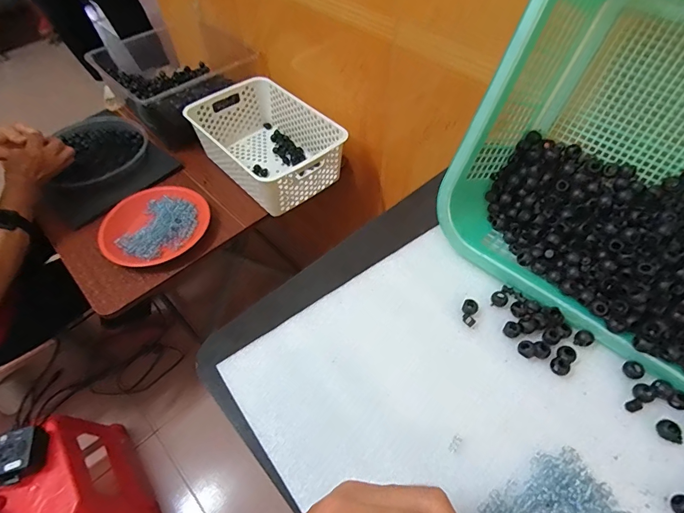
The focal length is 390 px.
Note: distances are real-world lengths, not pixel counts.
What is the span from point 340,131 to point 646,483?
0.676 m

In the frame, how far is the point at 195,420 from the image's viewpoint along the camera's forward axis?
3.591 ft

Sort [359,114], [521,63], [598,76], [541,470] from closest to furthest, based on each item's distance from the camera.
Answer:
[541,470], [521,63], [598,76], [359,114]

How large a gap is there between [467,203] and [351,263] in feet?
0.502

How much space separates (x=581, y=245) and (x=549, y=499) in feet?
0.783

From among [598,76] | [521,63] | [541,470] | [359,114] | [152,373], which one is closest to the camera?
[541,470]

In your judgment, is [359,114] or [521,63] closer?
[521,63]

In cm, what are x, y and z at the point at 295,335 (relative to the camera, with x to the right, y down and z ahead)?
(-4.5, 7.6, 37.8)

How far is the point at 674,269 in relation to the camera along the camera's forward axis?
0.353 meters

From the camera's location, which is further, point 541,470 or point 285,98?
point 285,98

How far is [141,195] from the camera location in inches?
31.39

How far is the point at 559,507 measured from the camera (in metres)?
0.284

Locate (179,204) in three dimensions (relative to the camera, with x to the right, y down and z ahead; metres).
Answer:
(-0.324, -0.103, 0.779)

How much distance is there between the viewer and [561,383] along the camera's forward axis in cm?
34.6

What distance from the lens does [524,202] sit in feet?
1.408

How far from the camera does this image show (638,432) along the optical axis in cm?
32.0

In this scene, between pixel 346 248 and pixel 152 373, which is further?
pixel 152 373

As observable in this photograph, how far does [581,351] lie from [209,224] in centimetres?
63.4

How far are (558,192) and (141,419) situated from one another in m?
1.168

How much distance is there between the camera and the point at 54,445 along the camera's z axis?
794 millimetres

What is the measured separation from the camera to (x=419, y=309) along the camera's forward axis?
15.54 inches

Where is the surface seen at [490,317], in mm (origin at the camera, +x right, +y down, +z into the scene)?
(146, 60, 386)

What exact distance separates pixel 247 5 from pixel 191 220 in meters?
0.511
